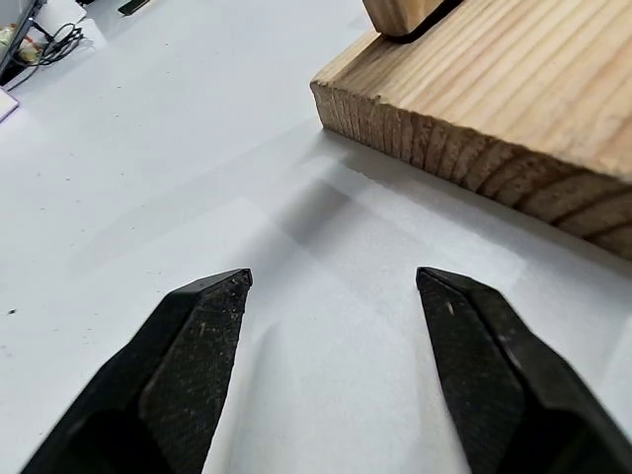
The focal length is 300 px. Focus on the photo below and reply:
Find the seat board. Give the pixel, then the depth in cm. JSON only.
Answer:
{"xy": [494, 80], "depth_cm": 11.3}

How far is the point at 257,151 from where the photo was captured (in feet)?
0.577

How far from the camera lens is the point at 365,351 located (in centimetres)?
9.9

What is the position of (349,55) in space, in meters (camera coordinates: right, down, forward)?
(0.013, -0.105, 0.158)

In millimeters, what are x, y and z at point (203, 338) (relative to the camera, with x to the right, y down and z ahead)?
(-28, 19, 69)

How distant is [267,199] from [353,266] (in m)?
0.062

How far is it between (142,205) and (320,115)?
0.119 meters

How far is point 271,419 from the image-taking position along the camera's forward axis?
0.095m

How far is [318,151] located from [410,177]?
54 millimetres

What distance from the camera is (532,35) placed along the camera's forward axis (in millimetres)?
121

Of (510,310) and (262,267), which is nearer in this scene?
(510,310)

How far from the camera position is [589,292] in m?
0.088

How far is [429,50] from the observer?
13.7 cm

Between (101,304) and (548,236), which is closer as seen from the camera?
(548,236)

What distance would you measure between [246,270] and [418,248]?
0.210ft

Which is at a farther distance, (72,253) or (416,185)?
(72,253)

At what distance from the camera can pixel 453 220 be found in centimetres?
11.6

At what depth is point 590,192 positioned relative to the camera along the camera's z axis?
8.8 centimetres
